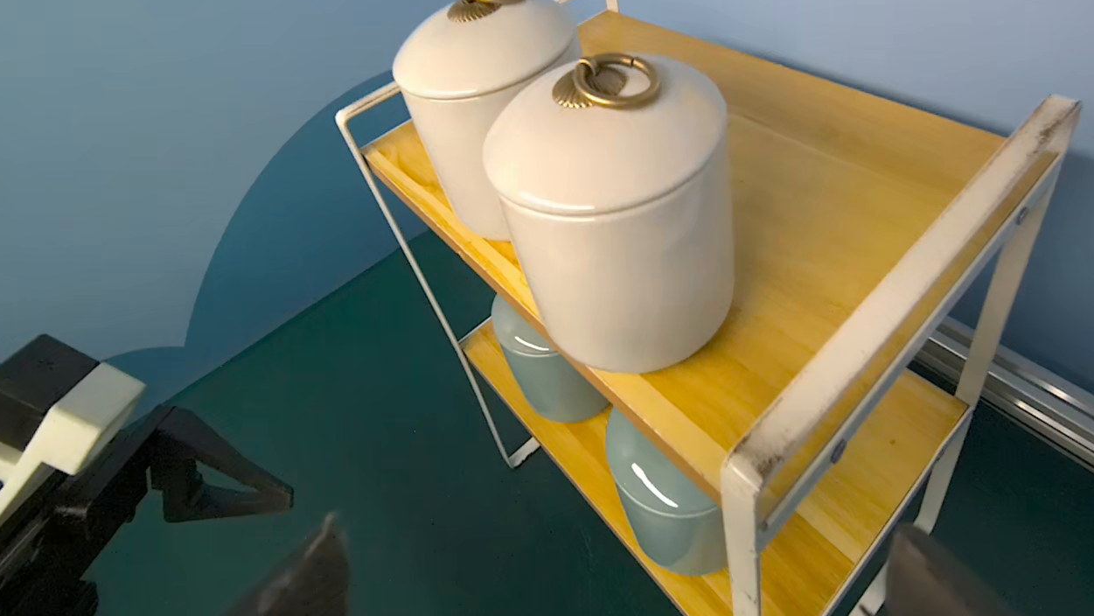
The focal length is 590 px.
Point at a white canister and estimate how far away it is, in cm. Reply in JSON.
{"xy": [608, 143], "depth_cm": 15.7}
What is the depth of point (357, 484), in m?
0.59
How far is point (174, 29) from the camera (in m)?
0.57
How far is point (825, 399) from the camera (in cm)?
16.3
